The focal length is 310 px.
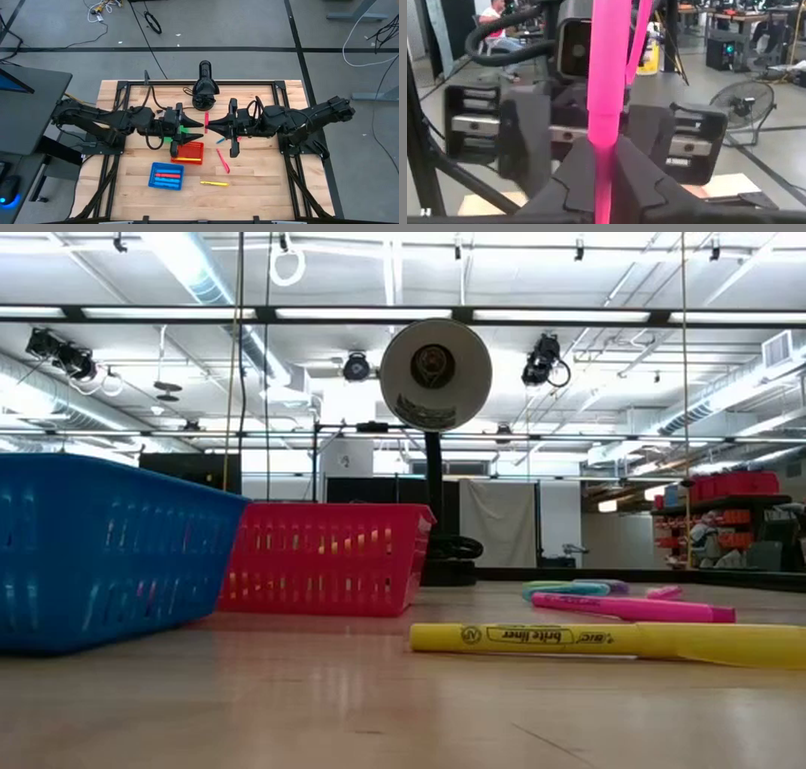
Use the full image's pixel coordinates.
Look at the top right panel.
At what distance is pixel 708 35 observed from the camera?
5.205m

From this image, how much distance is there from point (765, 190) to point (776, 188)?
0.085m

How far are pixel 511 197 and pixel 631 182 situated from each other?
0.781m

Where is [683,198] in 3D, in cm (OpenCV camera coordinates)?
(1.6, 1.8, 6.8)

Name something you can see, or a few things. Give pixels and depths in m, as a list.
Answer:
- pink marker [609, 40]: 0.088 m

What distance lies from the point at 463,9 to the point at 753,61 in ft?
16.017

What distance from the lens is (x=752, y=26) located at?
4.918 meters

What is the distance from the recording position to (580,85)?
211mm

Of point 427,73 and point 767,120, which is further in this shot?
point 427,73

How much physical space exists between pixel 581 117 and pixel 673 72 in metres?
1.217

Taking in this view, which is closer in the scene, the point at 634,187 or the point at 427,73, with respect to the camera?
the point at 634,187

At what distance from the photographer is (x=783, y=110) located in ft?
11.801

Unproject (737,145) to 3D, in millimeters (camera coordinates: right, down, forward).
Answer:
(1139, 292, 2861)

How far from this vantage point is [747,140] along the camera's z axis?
2949 millimetres

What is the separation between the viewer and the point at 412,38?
5.070m

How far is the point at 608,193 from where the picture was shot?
0.094 metres

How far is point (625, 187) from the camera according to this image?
0.075 meters
